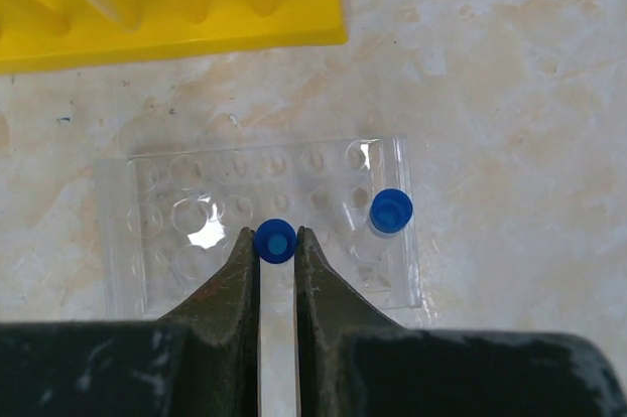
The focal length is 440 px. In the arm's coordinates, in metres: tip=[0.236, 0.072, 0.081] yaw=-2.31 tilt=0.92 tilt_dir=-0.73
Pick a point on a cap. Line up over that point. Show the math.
Cap: pixel (274, 240)
Spot straight below the gripper: (283, 238)
Gap right in the image ~ -0.003 m
Gap up in the image ~ 0.002 m
Image right, in the arm's axes = (cos(yaw), sin(yaw)) = (cos(-2.31), sin(-2.31)) = (-0.674, -0.739)
Image up, in the arm's axes = (-sin(yaw), cos(yaw)) = (0.739, -0.674)
Move = gap right * image right + gap up * image up = -0.003 * (-0.674, -0.739) + 0.002 * (0.739, -0.674) = (0.004, 0.001) m
Goal = tip + move = (0.236, 0.072) + (0.004, 0.001) = (0.240, 0.073) m
Length of the move = sqrt(0.004**2 + 0.001**2) = 0.004 m
Lined up to begin with (within 0.02 m)? 0.004 < 0.02, so yes
